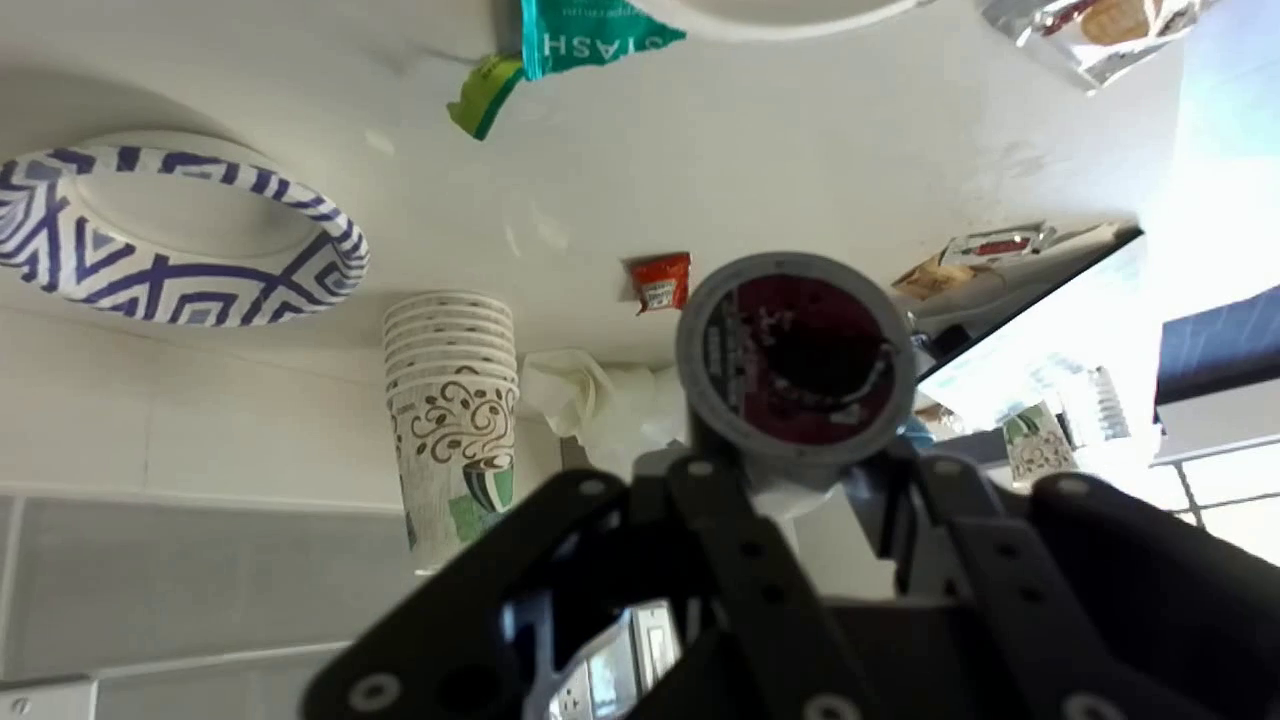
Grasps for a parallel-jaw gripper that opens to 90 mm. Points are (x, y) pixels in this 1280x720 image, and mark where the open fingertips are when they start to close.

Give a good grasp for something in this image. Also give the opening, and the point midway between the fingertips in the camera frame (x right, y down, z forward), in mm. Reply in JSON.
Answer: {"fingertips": [[421, 91], [534, 74]], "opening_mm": 47, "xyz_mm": [-68, -114, 299]}

